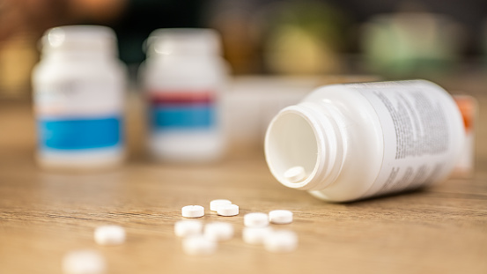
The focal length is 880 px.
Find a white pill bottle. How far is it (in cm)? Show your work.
Location: (365, 140)
Endpoints: (265, 152), (462, 128)
Apparent size = sqrt((462 - 265)^2 + (152 - 128)^2) = 198 px
Real size: about 9.0 cm
Distance from the camera = focal length * real size / apparent size = 880 * 9.0 / 198 = 40.0 cm
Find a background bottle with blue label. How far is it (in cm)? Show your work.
Location: (78, 98)
Endpoints: (78, 25), (82, 168)
Apparent size = sqrt((82 - 78)^2 + (168 - 25)^2) = 143 px
Real size: about 8.0 cm
Distance from the camera = focal length * real size / apparent size = 880 * 8.0 / 143 = 49.2 cm
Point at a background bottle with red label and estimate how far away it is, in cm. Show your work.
Location: (185, 95)
Endpoints: (181, 28), (187, 160)
Apparent size = sqrt((187 - 181)^2 + (160 - 28)^2) = 132 px
Real size: about 7.8 cm
Distance from the camera = focal length * real size / apparent size = 880 * 7.8 / 132 = 52.0 cm
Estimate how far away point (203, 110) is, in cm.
51.6
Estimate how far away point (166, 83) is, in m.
0.51
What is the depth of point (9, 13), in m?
0.60
